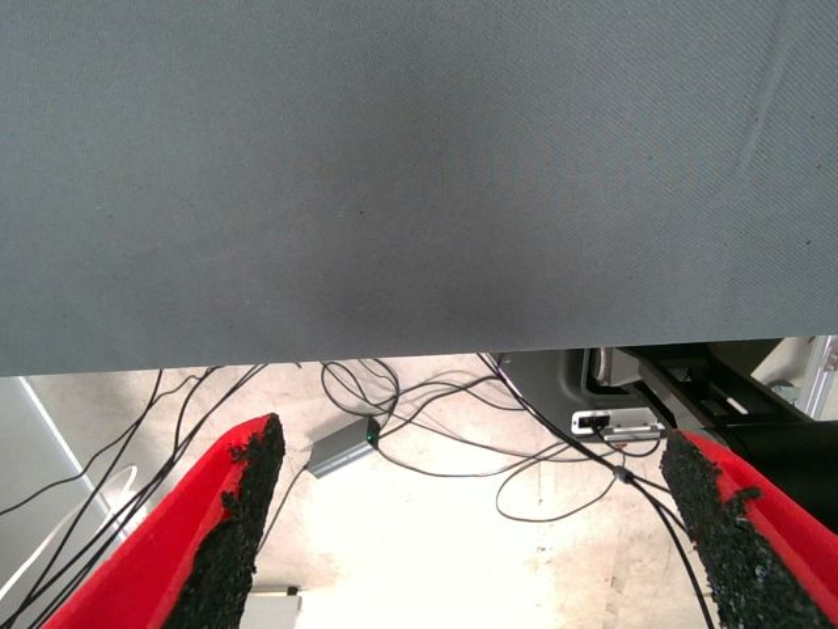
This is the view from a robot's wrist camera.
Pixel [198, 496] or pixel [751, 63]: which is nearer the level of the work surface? pixel [751, 63]
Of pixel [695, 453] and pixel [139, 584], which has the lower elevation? pixel [695, 453]
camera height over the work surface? about 6.7 in
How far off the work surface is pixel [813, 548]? about 5.2 in
